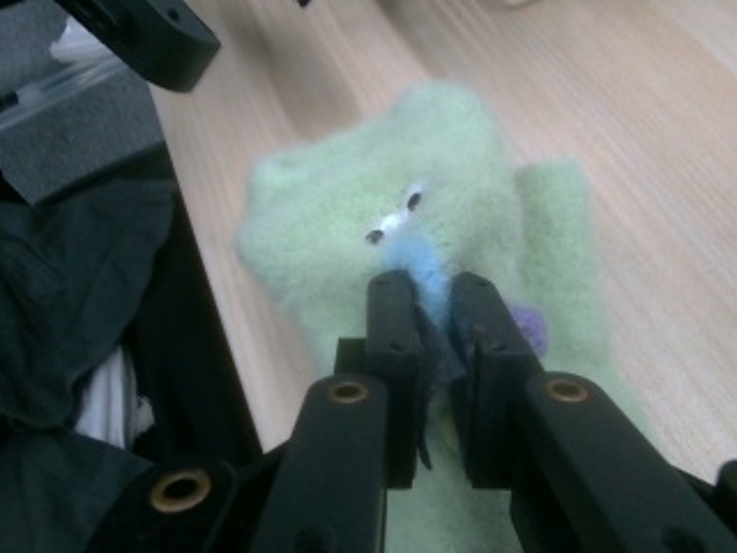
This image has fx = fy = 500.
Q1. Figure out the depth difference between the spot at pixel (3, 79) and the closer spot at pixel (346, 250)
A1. About 1306mm.

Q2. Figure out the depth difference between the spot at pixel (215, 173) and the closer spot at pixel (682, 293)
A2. About 52mm.

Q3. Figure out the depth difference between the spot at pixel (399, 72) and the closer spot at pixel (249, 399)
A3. About 44mm.

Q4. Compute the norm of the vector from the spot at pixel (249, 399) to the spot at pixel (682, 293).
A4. About 129mm.

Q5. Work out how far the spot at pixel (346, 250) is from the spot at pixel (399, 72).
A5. About 125mm.

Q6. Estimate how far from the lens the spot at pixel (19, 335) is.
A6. About 271mm.

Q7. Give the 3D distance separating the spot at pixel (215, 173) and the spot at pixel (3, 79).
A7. About 1625mm.

